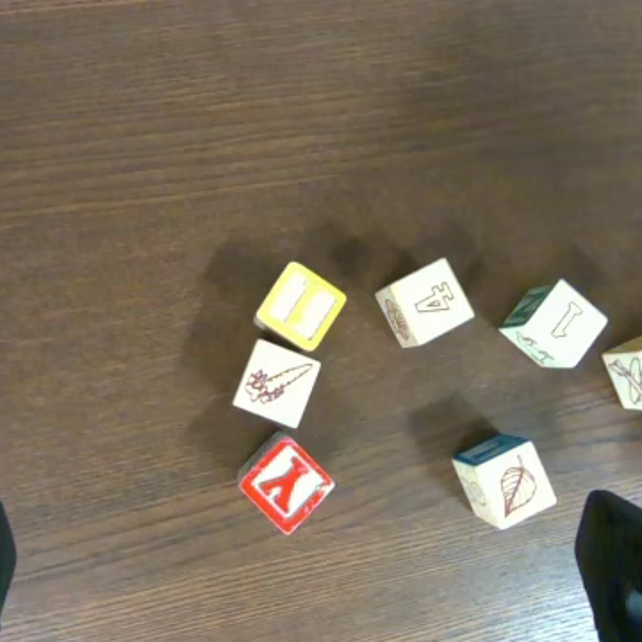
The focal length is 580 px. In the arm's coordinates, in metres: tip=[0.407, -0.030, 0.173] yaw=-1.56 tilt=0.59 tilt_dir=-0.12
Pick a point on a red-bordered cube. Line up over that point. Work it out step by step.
Red-bordered cube: at (284, 480)
Where the gripper would land: (264, 444)
Gap right in the image ≈ 0.009 m
Gap up in the image ≈ -0.014 m
Image right, in the arm's axes = (cos(yaw), sin(yaw)) = (cos(-1.56), sin(-1.56)) = (0.011, -1.000)
Image up, in the arm's axes = (-sin(yaw), cos(yaw)) = (1.000, 0.011)
Move = gap right × image right + gap up × image up = 0.009 × (0.011, -1.000) + (-0.014) × (1.000, 0.011) = (-0.014, -0.009) m
Goal = tip + move = (0.407, -0.030) + (-0.014, -0.009) = (0.393, -0.039) m
Distance to move = √((-0.014)² + (-0.009)²) = 0.017 m
Lined up to begin with (within 0.02 m)? 0.017 < 0.02, so yes
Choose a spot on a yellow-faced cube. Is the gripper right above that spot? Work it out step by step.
Yellow-faced cube: at (304, 304)
Where the gripper would land: (264, 444)
Gap right in the image ≈ 0.016 m
Gap up in the image ≈ 0.061 m
Image right, in the arm's axes = (cos(yaw), sin(yaw)) = (cos(-1.56), sin(-1.56)) = (0.011, -1.000)
Image up, in the arm's axes = (-sin(yaw), cos(yaw)) = (1.000, 0.011)
Move = gap right × image right + gap up × image up = 0.016 × (0.011, -1.000) + 0.061 × (1.000, 0.011) = (0.061, -0.015) m
Goal = tip + move = (0.407, -0.030) + (0.061, -0.015) = (0.468, -0.045) m
Distance to move = √(0.061² + (-0.015)²) = 0.063 m
Lined up (within 0.02 m)? 0.063 ≥ 0.02, so no
